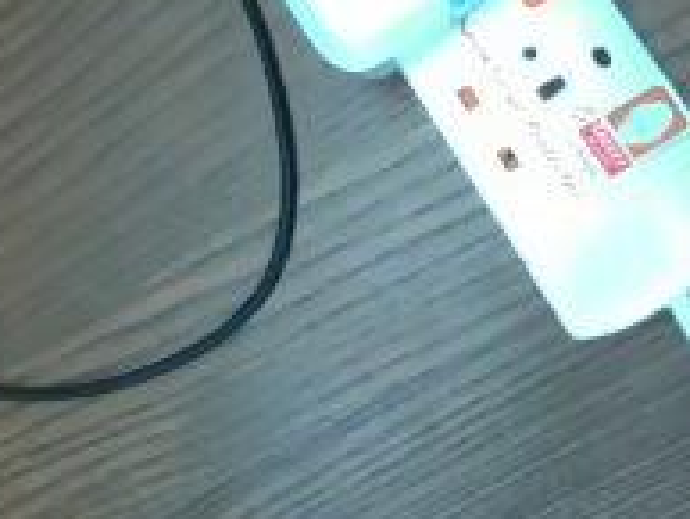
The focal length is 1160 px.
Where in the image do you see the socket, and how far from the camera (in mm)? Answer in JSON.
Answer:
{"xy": [523, 51], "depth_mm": 355}

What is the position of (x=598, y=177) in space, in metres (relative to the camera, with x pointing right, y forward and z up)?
(0.074, 0.353, 0.025)

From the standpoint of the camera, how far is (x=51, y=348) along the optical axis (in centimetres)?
41.8

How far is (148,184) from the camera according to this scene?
40.9 centimetres

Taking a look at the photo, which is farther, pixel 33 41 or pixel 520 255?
pixel 33 41

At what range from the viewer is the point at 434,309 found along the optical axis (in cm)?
39.1

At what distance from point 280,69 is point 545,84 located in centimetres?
9.4

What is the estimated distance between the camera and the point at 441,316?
1.282 feet

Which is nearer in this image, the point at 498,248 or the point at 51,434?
the point at 498,248

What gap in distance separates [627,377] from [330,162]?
0.12 metres

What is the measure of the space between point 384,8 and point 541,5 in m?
0.05

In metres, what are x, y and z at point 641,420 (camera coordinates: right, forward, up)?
(0.091, 0.379, -0.049)

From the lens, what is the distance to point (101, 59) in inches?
16.18

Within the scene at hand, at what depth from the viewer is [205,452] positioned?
1.339 ft

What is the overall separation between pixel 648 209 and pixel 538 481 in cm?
9.7

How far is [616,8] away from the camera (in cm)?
35.8

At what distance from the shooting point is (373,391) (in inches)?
15.59
